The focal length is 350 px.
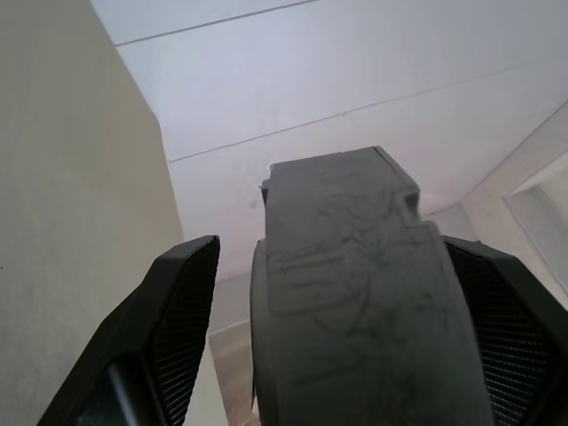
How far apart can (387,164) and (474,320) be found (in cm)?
5.2

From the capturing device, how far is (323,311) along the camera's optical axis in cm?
6.9

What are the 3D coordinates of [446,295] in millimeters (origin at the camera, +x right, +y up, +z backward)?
(34, -17, -72)

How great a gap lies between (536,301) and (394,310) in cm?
2.6

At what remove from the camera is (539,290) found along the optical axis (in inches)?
2.65

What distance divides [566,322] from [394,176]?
55mm

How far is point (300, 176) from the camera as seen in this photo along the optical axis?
0.352 ft

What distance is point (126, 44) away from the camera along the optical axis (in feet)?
1.841

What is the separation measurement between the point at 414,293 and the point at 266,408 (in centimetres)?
3.7

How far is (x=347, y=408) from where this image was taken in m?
0.061

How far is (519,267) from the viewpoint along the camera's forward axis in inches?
2.87

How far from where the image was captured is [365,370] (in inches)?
2.49

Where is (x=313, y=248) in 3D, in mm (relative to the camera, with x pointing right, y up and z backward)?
(7, -8, -80)

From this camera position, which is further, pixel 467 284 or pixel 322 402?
pixel 467 284

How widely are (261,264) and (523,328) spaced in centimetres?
5.4

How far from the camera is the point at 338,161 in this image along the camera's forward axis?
0.115m

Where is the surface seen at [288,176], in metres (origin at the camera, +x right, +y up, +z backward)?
(0.001, 0.012, -0.107)

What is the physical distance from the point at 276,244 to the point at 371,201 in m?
0.029

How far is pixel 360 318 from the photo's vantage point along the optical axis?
6.8 cm

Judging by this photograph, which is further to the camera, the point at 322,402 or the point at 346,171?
the point at 346,171

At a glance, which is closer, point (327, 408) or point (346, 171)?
point (327, 408)
